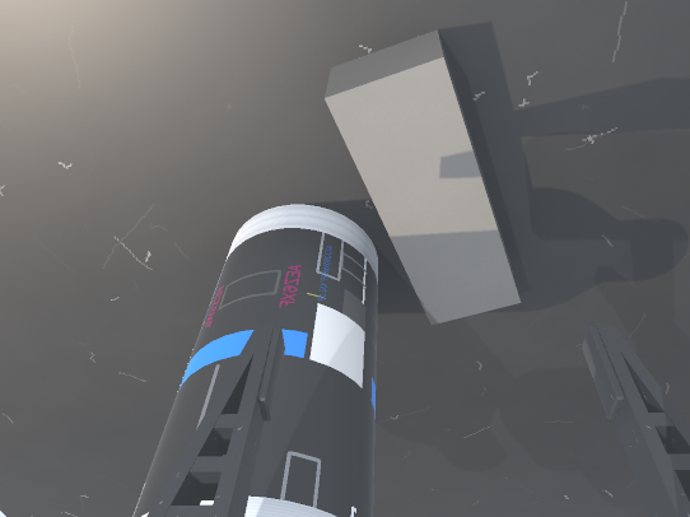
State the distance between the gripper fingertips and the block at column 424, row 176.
Around 65 mm
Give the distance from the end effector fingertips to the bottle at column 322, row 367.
Around 46 mm
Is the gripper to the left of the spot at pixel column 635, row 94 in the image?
Yes
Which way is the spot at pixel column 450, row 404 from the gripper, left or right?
Right
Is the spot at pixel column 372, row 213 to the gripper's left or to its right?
Left
